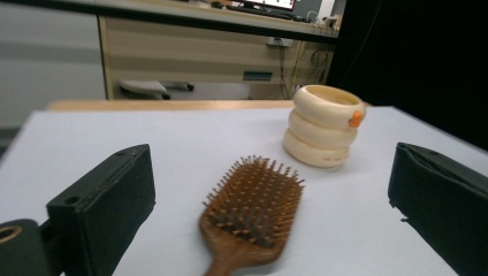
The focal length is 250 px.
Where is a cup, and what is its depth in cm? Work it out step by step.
Position in the image: (327, 114)
Opposite edges: (289, 117), (356, 135)
Size in pixels = sqrt((356 - 289)^2 + (135 - 117)^2) = 69 px
Physical size ≈ 9.6 cm
Depth = focal length * physical size / size in pixels = 250 * 9.6 / 69 = 34.8 cm
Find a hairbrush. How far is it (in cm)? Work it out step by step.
Position in the image: (248, 215)
Opposite edges: (206, 207), (289, 232)
Size in pixels = sqrt((289 - 206)^2 + (232 - 207)^2) = 87 px
Physical size ≈ 8.0 cm
Depth = focal length * physical size / size in pixels = 250 * 8.0 / 87 = 23.0 cm
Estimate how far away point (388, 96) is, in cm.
121.4
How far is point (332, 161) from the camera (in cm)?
35.7
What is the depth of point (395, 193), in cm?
8.7
